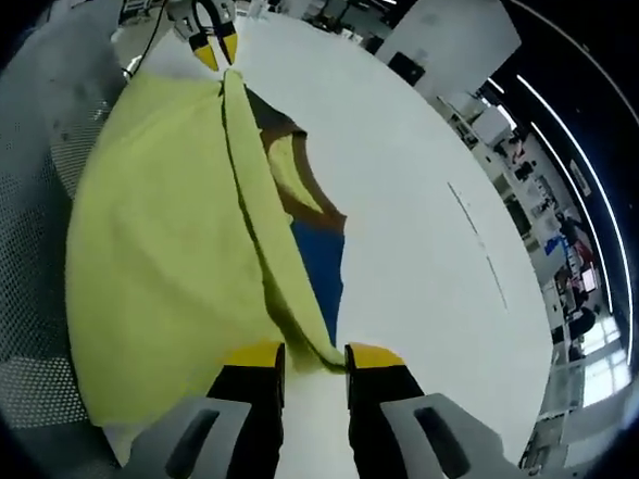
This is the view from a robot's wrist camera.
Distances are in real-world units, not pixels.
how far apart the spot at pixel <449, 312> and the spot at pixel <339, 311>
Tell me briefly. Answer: ~6.1 inches
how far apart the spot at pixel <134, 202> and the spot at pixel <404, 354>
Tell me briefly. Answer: Around 9.9 inches.
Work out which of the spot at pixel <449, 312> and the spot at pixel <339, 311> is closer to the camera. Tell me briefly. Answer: The spot at pixel <339, 311> is nearer the lens.
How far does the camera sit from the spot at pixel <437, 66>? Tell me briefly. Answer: 73.3 inches or so.
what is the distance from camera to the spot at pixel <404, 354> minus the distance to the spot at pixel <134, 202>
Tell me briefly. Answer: The spot at pixel <404, 354> is farther by 1.9 inches.
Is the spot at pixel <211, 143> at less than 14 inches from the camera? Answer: Yep
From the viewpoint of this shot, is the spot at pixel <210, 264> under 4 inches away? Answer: Nope
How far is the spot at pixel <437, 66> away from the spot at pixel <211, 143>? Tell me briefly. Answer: I'd say 117.0 inches.
